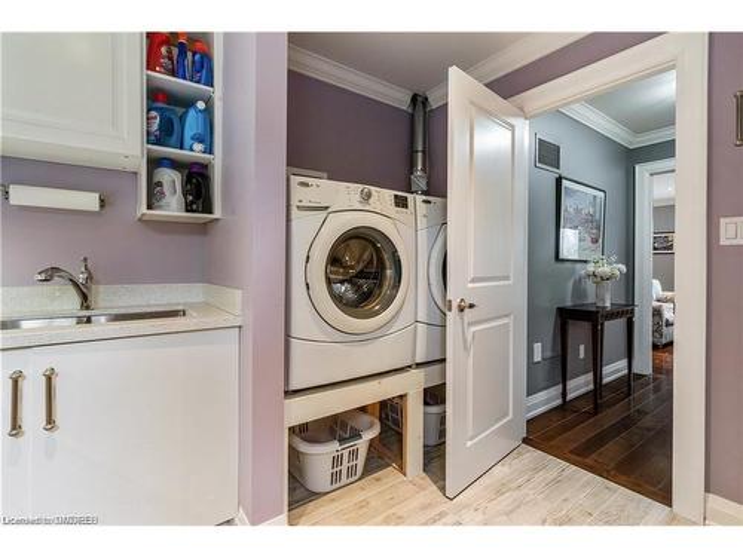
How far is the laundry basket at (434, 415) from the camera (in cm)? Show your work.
Endpoints: (434, 386), (434, 446)
True size: about 34.9 cm
Size in the image = 446 - 386 = 60 px
Focal length: about 360 px
Distance = focal length * true size / size in the image = 360 * 34.9 / 60 = 209.4 cm
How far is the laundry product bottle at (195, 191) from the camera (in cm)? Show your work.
Endpoints: (197, 163), (197, 213)
True size: about 22.9 cm
Size in the image = 213 - 163 = 50 px
Distance = focal length * true size / size in the image = 360 * 22.9 / 50 = 164.9 cm
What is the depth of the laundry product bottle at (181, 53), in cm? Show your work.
Endpoints: (182, 32), (181, 79)
True size: about 20.2 cm
Size in the image = sqrt((182 - 181)^2 + (79 - 32)^2) = 47 px
Distance = focal length * true size / size in the image = 360 * 20.2 / 47 = 154.7 cm
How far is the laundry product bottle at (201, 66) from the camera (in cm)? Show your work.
Endpoints: (202, 40), (202, 84)
True size: about 19.5 cm
Size in the image = 84 - 40 = 44 px
Distance = focal length * true size / size in the image = 360 * 19.5 / 44 = 159.5 cm
